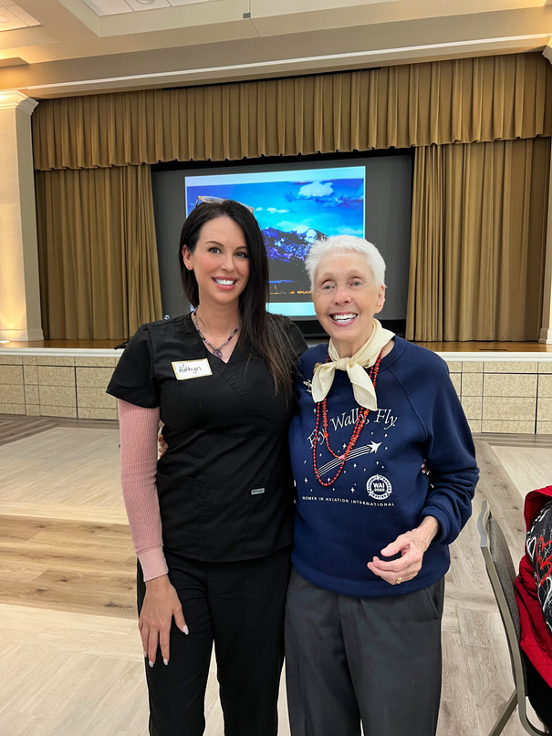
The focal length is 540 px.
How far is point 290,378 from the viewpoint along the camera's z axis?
1.26 meters

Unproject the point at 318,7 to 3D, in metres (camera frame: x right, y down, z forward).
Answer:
(0.43, -3.61, 5.43)

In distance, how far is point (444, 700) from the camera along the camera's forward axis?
1.81 meters

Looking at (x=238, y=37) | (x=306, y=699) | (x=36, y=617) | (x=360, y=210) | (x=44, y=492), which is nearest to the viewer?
(x=306, y=699)

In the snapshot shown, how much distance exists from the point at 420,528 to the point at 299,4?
589 cm

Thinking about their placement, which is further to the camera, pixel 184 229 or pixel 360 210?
pixel 360 210

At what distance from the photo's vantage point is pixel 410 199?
273 inches

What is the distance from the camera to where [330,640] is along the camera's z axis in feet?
3.70

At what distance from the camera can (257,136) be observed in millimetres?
6871

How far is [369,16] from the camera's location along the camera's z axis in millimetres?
5492

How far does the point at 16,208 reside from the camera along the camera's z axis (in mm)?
7398

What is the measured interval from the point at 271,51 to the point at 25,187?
3.85 meters

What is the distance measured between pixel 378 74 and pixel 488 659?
6399 millimetres

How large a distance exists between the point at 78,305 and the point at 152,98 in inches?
119

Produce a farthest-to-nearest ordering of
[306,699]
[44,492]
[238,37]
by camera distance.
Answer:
1. [238,37]
2. [44,492]
3. [306,699]

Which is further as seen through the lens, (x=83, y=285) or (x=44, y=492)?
(x=83, y=285)

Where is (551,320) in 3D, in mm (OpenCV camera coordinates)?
(3182, -548, 6262)

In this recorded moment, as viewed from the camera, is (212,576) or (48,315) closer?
(212,576)

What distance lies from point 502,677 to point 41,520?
8.68ft

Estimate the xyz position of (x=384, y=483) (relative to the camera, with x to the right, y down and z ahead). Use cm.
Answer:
(22, 23, 108)

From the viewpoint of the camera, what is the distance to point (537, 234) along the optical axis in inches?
260

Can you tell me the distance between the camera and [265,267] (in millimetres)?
1312

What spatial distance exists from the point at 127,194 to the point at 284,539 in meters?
7.21
